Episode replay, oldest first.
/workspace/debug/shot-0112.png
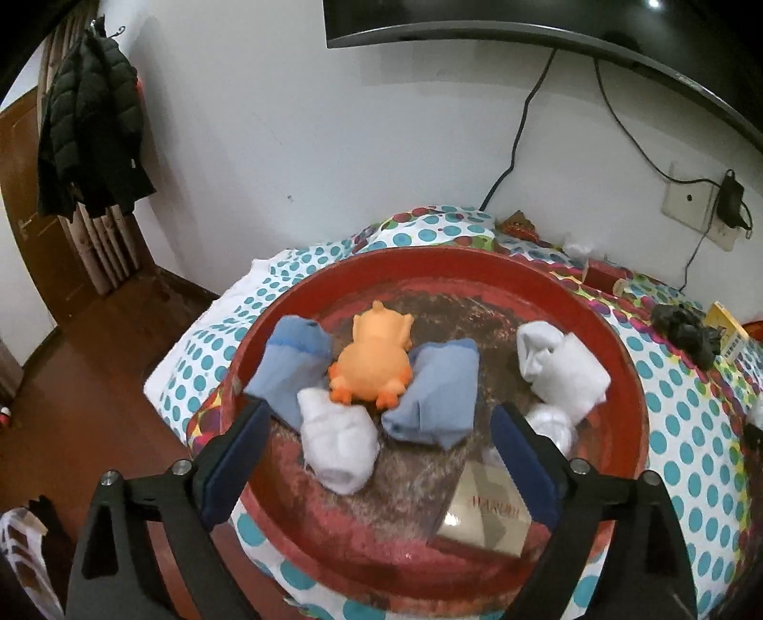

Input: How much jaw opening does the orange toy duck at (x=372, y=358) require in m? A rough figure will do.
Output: 0.05 m
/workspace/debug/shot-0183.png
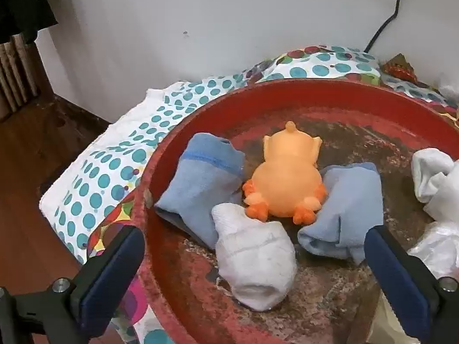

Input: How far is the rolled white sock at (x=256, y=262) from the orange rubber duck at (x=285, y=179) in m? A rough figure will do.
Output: Close to 0.06 m.
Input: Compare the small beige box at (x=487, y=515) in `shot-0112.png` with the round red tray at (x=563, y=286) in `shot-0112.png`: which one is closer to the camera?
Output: The nearer one is the small beige box.
